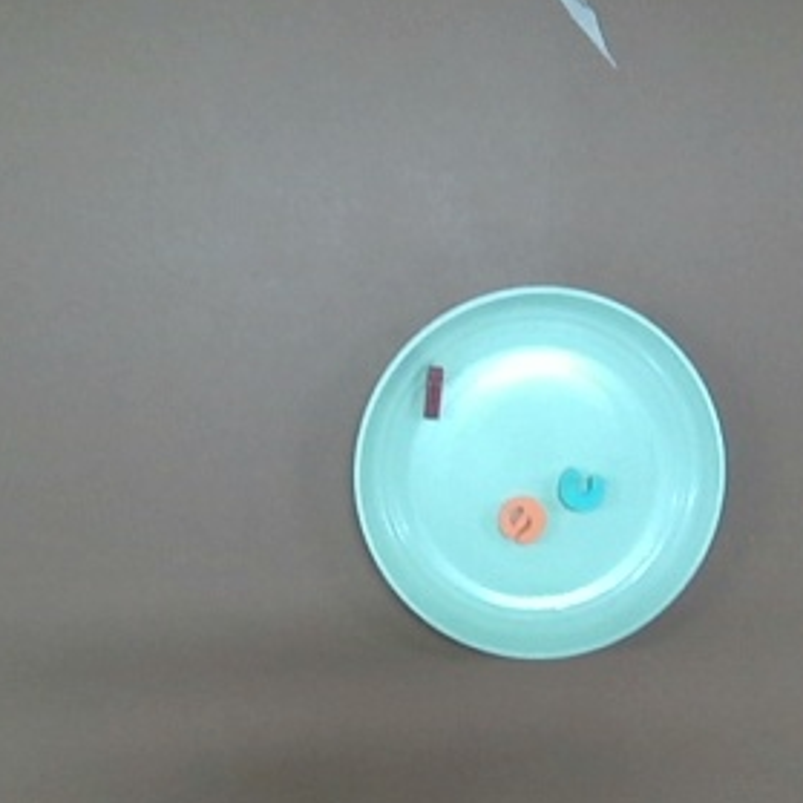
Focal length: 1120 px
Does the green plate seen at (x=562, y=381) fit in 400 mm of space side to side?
Yes

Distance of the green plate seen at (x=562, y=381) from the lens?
60.5 cm

